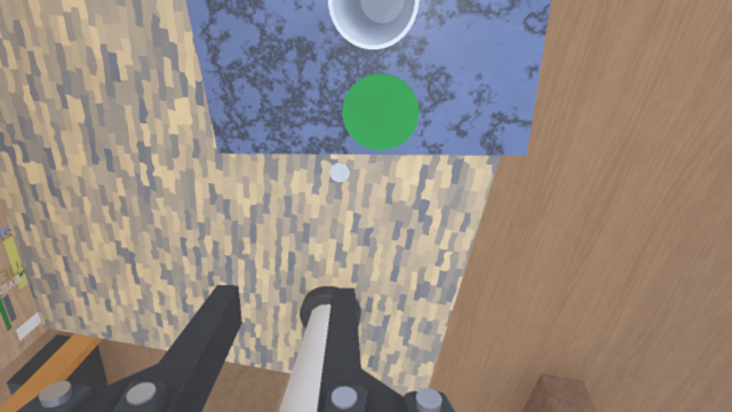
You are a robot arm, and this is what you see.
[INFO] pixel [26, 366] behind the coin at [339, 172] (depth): 145.4 cm.
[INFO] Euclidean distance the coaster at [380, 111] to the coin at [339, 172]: 9.4 cm.
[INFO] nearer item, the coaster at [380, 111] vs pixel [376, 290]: The coaster at [380, 111].
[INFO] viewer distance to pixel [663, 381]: 184.2 cm.
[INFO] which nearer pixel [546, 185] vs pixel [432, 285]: Pixel [432, 285].
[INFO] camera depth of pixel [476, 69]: 43.4 cm.
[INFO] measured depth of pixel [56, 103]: 50.8 cm.
